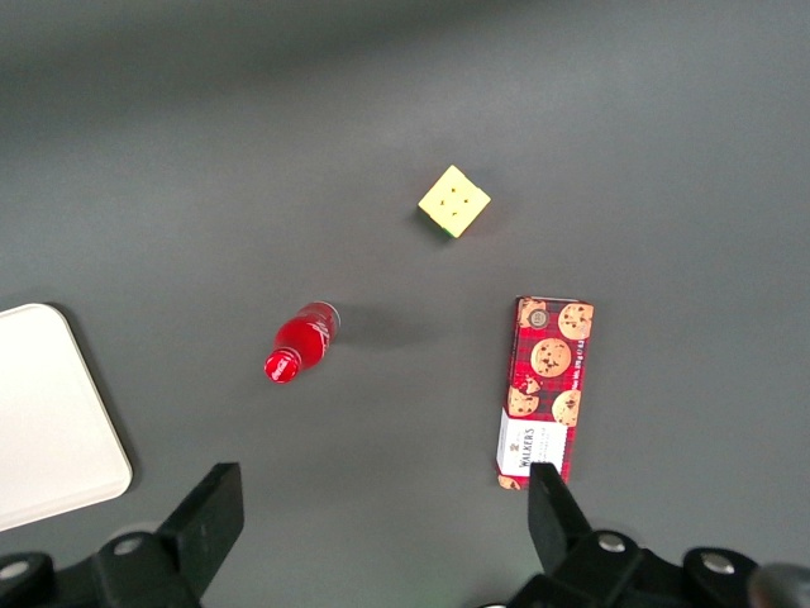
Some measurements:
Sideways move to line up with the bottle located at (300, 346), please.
97 millimetres left.
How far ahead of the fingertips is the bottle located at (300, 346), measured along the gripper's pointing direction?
307 millimetres.
